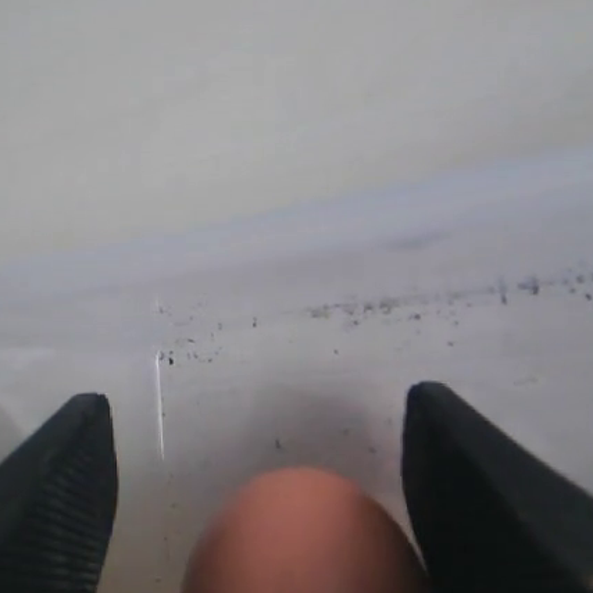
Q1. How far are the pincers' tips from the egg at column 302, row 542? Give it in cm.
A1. 2.6 centimetres.

